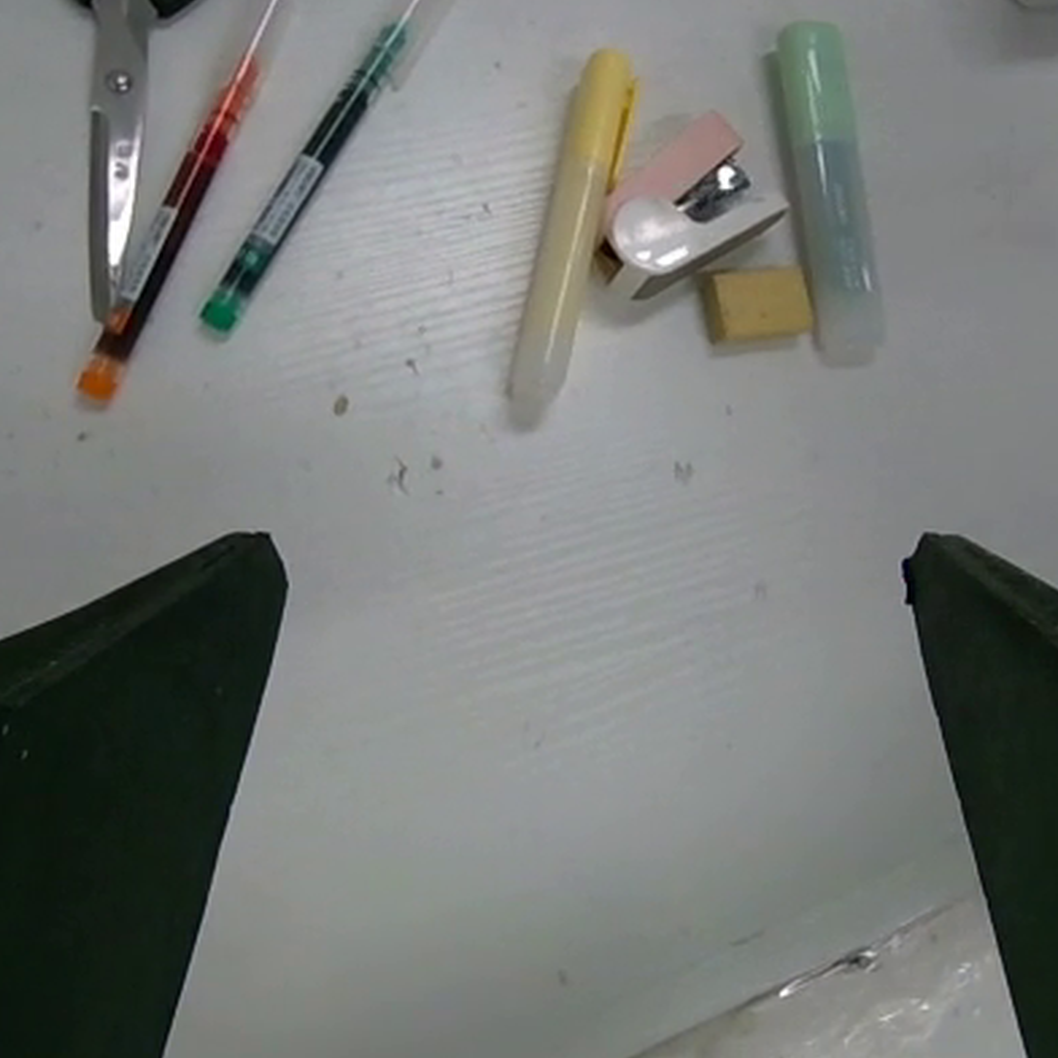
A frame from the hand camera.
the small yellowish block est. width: 2.3 centimetres
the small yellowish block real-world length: 3.5 centimetres
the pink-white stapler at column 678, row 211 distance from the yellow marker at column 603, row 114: 4.0 centimetres
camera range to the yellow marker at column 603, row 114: 33.4 centimetres
